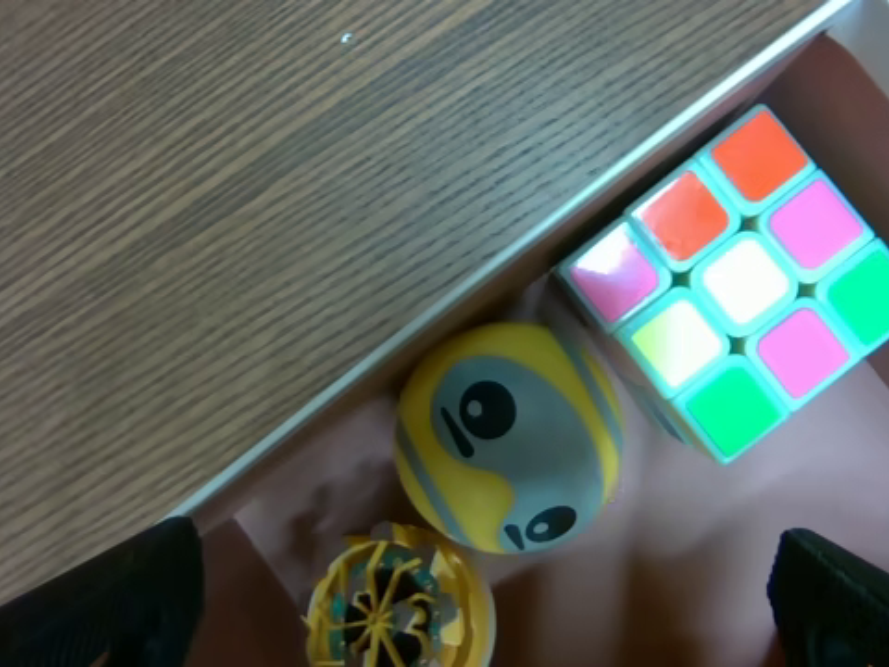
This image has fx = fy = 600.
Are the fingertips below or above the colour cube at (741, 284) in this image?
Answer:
The fingertips appear below the colour cube at (741, 284) in the image.
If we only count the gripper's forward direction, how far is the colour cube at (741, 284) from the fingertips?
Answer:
5cm more.
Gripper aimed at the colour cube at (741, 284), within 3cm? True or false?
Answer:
False
